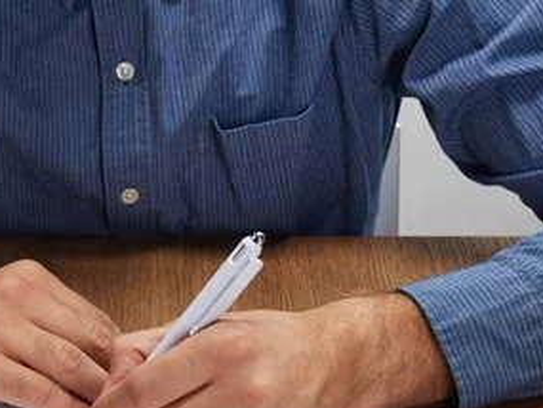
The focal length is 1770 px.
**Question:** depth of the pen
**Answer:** 96.5 cm

